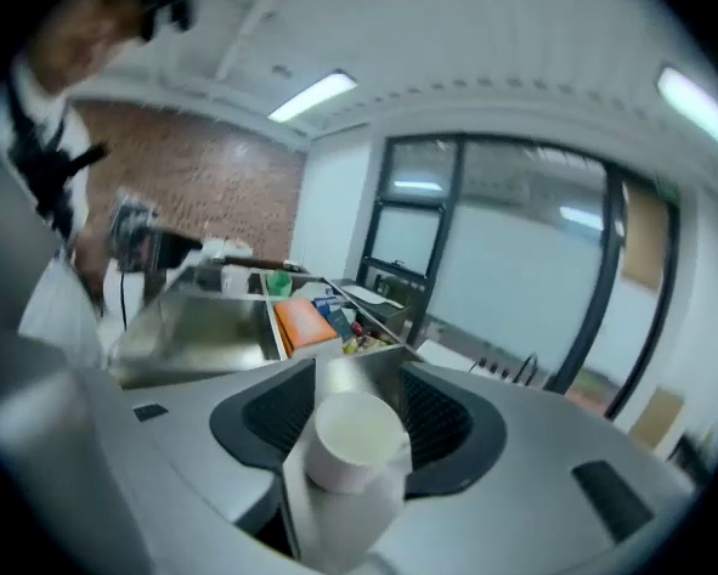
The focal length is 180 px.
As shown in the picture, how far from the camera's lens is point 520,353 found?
4.793ft

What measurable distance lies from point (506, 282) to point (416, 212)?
4.022ft

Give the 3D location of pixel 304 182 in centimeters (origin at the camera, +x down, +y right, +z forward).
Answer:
(-170.1, -91.0, 266.9)

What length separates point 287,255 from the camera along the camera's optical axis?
3128 millimetres

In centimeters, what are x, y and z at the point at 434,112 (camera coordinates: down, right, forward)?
(-182.8, 78.7, 135.1)

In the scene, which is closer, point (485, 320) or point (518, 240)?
point (518, 240)

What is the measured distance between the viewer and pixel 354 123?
6.070 ft

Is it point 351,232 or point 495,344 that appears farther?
point 351,232

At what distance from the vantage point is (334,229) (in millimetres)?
2356

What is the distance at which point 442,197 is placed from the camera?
171.8 cm

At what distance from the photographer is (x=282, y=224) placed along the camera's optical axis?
2805mm

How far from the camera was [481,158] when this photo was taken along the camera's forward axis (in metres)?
1.401

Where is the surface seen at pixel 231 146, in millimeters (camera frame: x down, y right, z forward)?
(-1798, -1691, 1716)

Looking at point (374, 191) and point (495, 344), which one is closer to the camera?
point (495, 344)

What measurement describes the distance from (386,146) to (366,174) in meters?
0.535

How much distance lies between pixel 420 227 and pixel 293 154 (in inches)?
89.10

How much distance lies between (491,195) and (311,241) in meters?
2.413

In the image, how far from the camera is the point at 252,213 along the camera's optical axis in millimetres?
2373

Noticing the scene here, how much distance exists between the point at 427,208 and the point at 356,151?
1153 millimetres

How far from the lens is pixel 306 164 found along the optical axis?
2.580m

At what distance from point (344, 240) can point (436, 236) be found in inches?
44.05
